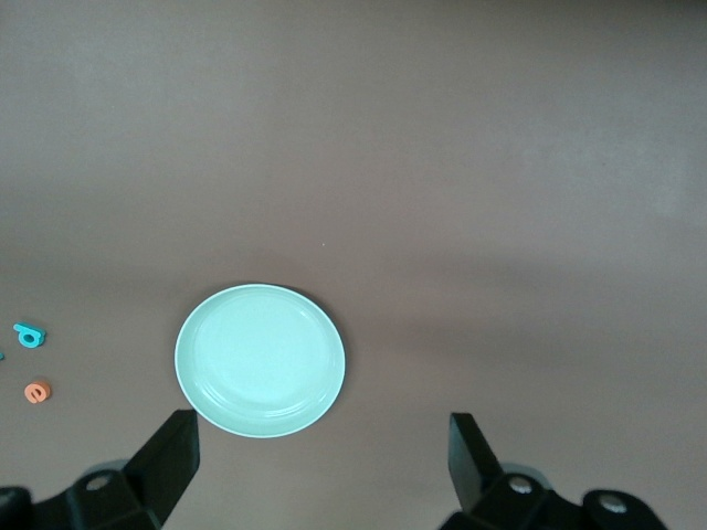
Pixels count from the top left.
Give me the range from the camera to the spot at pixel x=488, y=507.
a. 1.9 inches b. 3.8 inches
b
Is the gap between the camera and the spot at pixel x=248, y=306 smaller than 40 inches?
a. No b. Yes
b
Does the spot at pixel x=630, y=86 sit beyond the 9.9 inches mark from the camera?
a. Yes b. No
a
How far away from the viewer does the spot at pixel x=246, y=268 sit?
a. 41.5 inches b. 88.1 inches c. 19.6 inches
c
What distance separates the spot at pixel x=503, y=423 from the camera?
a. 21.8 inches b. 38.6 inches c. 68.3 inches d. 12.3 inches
a
